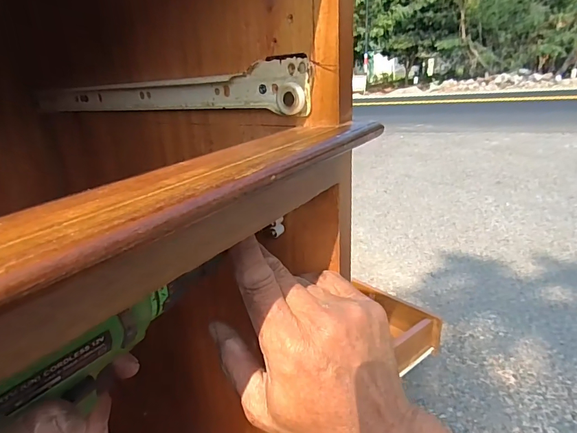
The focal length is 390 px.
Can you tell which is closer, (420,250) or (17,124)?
(17,124)

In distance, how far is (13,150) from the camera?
41.2 centimetres

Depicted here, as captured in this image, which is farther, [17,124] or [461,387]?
[461,387]

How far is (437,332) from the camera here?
1.082m

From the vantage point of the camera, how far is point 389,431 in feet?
0.682

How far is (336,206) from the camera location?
0.808ft

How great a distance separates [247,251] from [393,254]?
2192mm

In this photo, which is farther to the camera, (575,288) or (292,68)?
(575,288)

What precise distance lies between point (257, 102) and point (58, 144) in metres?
0.301

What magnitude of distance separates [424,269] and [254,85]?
2.053 metres

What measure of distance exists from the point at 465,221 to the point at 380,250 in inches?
30.45

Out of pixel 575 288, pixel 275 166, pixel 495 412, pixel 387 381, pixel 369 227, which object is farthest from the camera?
pixel 369 227

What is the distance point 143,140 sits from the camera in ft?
1.098

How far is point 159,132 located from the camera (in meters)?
0.319

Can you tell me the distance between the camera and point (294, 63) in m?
0.228

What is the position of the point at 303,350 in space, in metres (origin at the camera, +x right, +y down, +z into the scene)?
(0.007, 0.068, 0.197)

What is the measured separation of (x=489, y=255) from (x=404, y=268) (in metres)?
0.519

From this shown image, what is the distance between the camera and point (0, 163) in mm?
401

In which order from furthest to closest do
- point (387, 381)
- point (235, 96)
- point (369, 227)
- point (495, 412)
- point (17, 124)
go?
point (369, 227)
point (495, 412)
point (17, 124)
point (235, 96)
point (387, 381)

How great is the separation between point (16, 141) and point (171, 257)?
401 mm

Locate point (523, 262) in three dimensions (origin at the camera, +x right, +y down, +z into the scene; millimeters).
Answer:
(1260, 246, 2206)

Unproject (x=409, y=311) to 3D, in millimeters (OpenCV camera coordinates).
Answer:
(342, 271, 1138)

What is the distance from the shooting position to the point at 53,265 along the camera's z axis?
82mm
